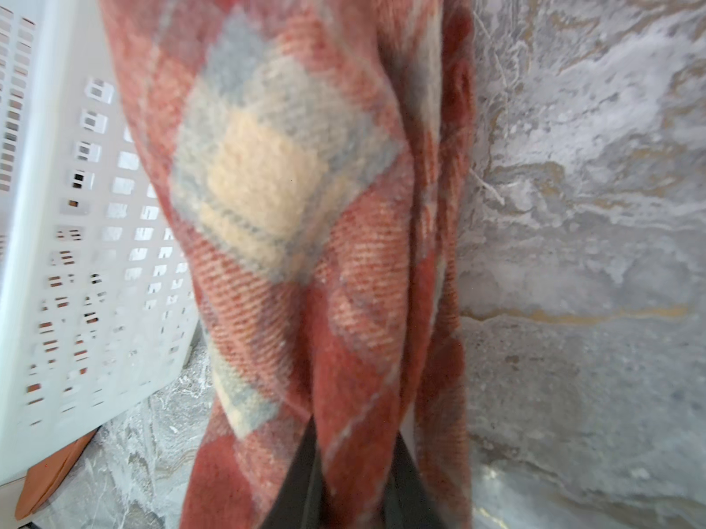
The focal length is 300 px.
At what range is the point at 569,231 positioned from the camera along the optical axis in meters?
0.098

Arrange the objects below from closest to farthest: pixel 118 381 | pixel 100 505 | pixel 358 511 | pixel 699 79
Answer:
pixel 358 511
pixel 699 79
pixel 118 381
pixel 100 505

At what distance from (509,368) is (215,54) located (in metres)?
0.121

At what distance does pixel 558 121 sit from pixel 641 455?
3.96 inches

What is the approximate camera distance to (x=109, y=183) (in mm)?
123

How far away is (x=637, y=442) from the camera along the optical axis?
0.087 m

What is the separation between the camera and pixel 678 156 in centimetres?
8.4

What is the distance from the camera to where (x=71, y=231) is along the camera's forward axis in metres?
0.118

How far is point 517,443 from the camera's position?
106 mm

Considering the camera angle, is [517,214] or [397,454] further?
[517,214]

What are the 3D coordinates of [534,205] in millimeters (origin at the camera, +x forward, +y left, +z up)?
(105, -65, 20)

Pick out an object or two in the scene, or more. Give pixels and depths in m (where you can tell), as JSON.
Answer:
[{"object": "white basket", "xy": [16, 275], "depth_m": 0.110}, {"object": "plaid skirt", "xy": [290, 228]}]

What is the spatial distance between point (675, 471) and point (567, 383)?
0.030 metres

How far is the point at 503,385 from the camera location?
10.9 centimetres

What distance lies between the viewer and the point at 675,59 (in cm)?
8.6

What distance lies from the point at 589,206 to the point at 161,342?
0.781ft

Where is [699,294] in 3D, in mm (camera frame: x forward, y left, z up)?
(81, -96, -8)

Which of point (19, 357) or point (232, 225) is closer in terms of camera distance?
point (232, 225)
